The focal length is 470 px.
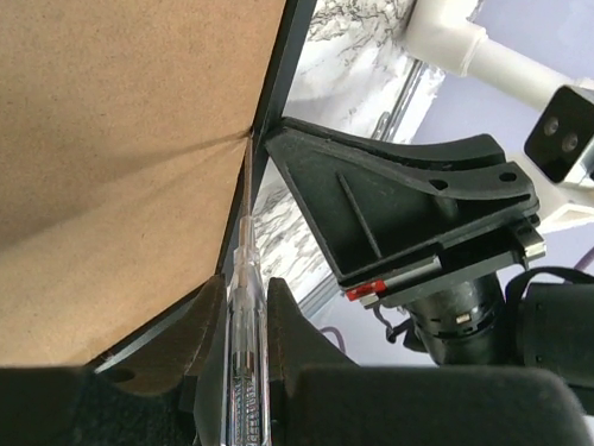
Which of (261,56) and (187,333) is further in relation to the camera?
(261,56)

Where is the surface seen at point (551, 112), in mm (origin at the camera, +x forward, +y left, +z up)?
(254, -136, 59)

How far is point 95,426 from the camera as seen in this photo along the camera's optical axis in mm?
33

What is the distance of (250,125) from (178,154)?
0.042 metres

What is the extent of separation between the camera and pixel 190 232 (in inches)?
8.15

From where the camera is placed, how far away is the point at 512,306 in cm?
27.7

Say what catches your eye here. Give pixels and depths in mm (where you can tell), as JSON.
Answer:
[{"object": "backing board", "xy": [44, 113], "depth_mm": 110}, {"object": "clear-handled screwdriver", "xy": [245, 376]}]

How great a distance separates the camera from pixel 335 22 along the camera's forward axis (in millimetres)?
236

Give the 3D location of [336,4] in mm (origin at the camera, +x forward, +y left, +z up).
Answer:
(227, -19, 106)

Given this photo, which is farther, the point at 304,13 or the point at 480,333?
the point at 480,333

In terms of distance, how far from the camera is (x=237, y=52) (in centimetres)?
16.2

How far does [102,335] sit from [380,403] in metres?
0.186

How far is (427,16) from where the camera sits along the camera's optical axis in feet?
1.013

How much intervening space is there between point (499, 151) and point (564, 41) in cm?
34.5

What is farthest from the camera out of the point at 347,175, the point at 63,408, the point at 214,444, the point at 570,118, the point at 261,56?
the point at 570,118

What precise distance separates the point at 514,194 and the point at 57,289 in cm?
19.1

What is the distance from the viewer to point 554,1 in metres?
0.488

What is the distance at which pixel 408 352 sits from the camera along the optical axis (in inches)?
28.73
